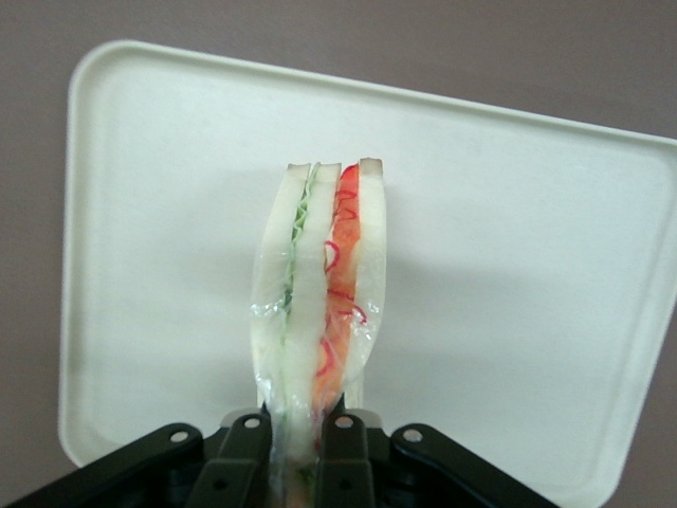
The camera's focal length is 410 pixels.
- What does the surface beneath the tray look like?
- It is a plain, greyish-brown surface.
- Distance of the sandwich at (321, 307) from the lens? (Unit: m) No need to be exact. Answer in JSON.
- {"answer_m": 0.14}
- Pixel (105, 206) is how far from the sandwich at (321, 307)? (Unit: m) No need to be exact. Answer in JSON.
- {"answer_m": 0.17}
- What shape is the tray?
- The tray is a rectangle with rounded corners.
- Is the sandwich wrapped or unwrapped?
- Wrapped in clear plastic
- Estimate the distance that separates pixel (140, 391) and pixel (285, 158). (Unit: m) No need to be exact. Answer in JSON.
- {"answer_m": 0.18}
